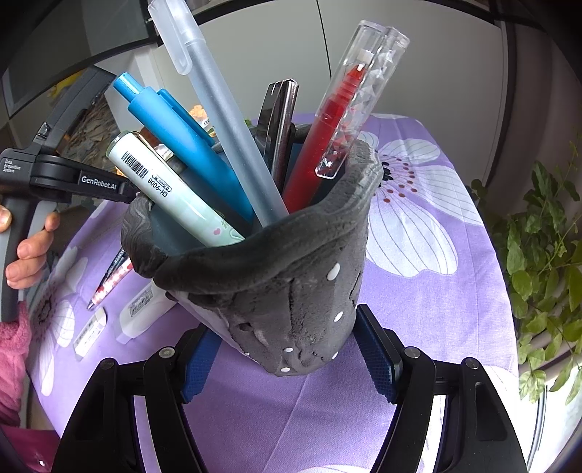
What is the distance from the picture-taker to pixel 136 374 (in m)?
0.060

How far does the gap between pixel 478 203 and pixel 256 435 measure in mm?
578

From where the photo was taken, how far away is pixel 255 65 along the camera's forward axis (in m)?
0.454

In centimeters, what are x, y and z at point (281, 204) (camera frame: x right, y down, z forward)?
(-0.3, -1.3, 6.7)

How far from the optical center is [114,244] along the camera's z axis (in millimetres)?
219

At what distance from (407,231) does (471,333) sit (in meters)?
0.091

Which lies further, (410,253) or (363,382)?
(410,253)

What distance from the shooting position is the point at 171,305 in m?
0.141

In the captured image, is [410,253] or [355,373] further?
[410,253]

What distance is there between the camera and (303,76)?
465 mm

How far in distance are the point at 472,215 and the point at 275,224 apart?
204mm

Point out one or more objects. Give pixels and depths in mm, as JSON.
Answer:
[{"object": "pen holder", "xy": [291, 291], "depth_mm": 45}]

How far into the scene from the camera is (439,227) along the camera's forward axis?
0.153m

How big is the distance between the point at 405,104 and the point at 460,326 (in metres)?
0.601

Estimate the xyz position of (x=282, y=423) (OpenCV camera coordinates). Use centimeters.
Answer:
(-0.4, 9.0, 9.0)

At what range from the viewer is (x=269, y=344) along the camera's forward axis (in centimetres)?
6.6

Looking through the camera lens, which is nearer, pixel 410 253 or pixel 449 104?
pixel 410 253

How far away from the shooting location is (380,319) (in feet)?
0.390
